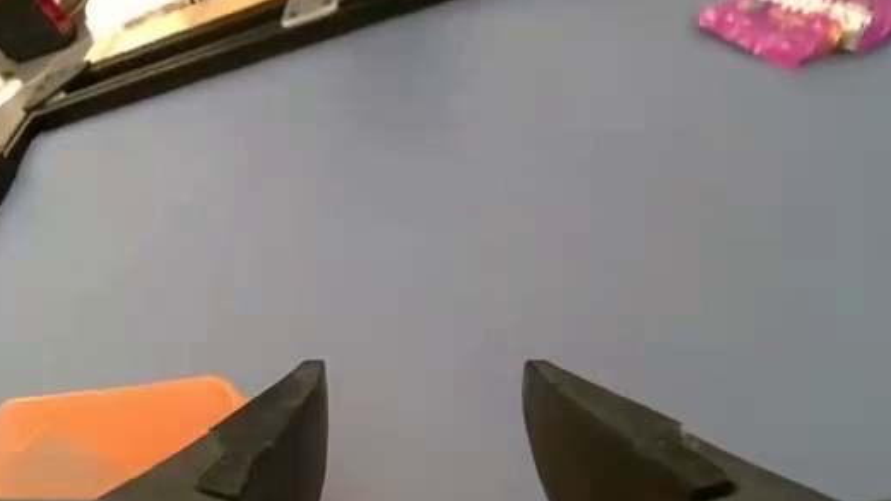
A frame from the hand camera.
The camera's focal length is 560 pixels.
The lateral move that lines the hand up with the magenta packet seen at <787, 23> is 8.1 in right.
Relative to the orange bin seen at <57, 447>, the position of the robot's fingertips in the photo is higher.
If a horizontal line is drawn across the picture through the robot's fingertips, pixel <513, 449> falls below it.
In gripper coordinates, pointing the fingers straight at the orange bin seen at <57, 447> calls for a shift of 5.8 in left and 3.4 in down.
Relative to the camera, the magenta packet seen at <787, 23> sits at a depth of 11.4 in.
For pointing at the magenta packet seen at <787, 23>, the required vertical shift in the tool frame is up.
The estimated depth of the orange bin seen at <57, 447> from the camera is 9.3 in.
